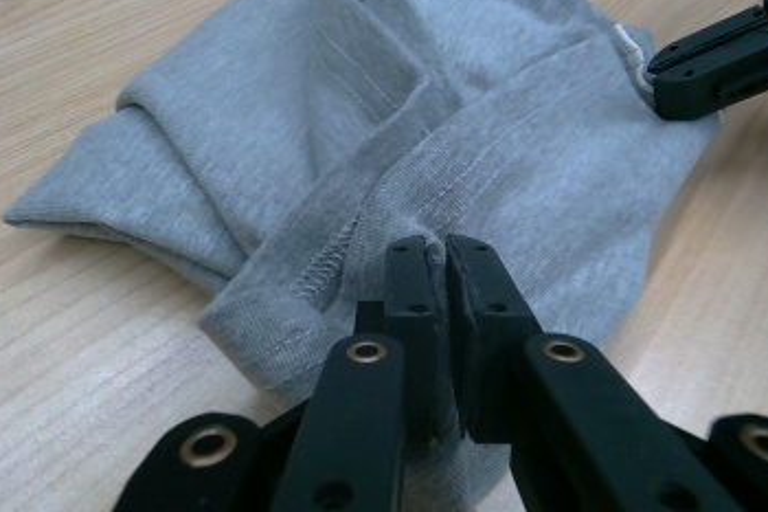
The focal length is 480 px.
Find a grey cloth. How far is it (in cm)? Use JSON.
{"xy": [360, 115], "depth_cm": 14.7}
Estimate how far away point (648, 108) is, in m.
0.185
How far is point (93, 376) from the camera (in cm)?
12.6
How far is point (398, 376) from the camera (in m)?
0.064
